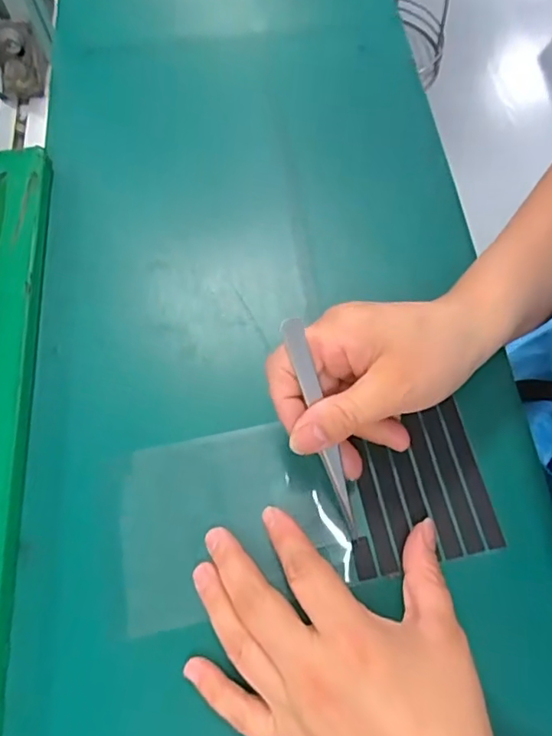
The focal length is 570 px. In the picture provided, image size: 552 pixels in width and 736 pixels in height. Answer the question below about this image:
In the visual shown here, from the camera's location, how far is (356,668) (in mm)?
249

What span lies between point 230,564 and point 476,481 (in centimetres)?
14.5

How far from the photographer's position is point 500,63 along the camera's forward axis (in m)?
1.743

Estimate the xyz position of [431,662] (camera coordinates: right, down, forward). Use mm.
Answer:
(68, 126, 254)

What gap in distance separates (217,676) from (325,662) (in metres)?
0.063

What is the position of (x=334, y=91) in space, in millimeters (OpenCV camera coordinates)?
(51, -234, 469)

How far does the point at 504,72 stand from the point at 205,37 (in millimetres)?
1679

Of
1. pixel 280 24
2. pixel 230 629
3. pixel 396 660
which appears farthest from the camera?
pixel 280 24

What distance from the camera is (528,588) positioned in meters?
0.308

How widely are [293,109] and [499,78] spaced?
165.2 centimetres

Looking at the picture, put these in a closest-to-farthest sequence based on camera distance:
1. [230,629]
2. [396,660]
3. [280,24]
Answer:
[396,660] < [230,629] < [280,24]

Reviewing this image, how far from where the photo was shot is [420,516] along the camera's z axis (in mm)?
324

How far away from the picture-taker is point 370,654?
0.253 metres

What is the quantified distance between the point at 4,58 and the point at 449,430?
17.01 inches

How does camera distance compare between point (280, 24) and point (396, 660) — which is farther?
point (280, 24)

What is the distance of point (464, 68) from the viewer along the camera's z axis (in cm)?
171.5

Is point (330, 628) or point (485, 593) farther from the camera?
point (485, 593)

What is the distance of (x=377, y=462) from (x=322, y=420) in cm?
6.6

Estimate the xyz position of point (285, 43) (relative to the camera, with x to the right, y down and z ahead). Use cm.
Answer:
(0.9, -27.7, 47.0)

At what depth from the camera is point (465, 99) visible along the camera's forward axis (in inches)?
71.51

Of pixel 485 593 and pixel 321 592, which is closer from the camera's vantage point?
pixel 321 592

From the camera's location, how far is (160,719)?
33.8cm

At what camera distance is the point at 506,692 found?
0.282 m
